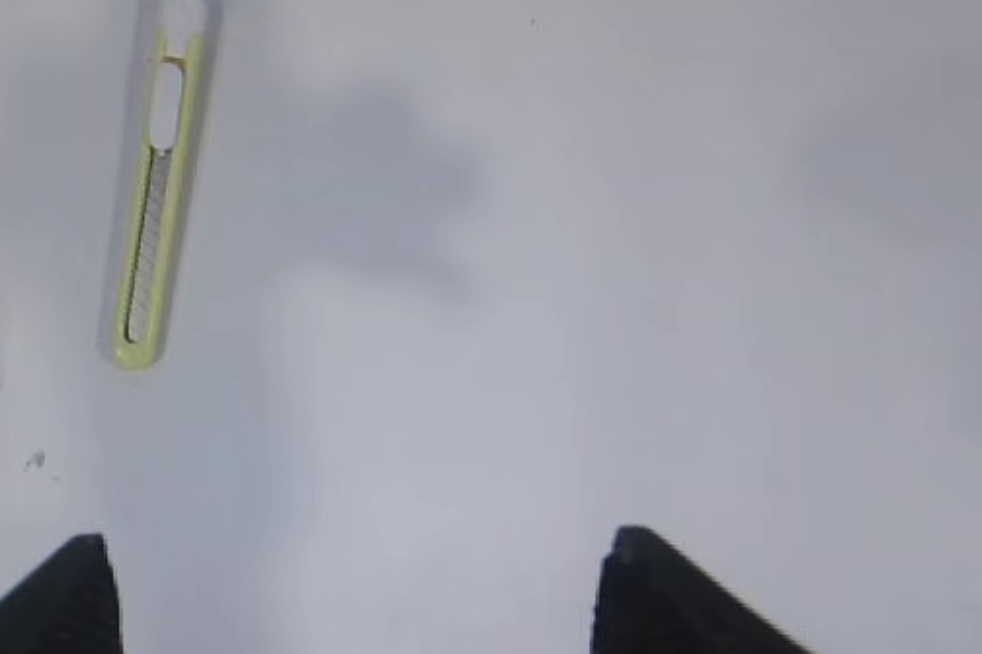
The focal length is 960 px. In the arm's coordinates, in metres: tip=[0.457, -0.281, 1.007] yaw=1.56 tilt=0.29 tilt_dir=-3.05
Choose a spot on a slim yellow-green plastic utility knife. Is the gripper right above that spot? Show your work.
Slim yellow-green plastic utility knife: pixel (172, 86)
Going straight down, the gripper lands at: (359, 349)
Gap right in the image ≈ -0.062 m
Gap up in the image ≈ 0.088 m
Image right, in the arm's axes = (cos(yaw), sin(yaw)) = (cos(1.56), sin(1.56)) = (0.011, 1.000)
Image up, in the arm's axes = (-sin(yaw), cos(yaw)) = (-1.000, 0.011)
Move = gap right × image right + gap up × image up = -0.062 × (0.011, 1.000) + 0.088 × (-1.000, 0.011) = (-0.089, -0.061) m
Goal = tip + move = (0.457, -0.281) + (-0.089, -0.061) = (0.368, -0.342) m
Distance to move = √((-0.089)² + (-0.061)²) = 0.108 m
Lined up (within 0.02 m)? 0.108 ≥ 0.02, so no
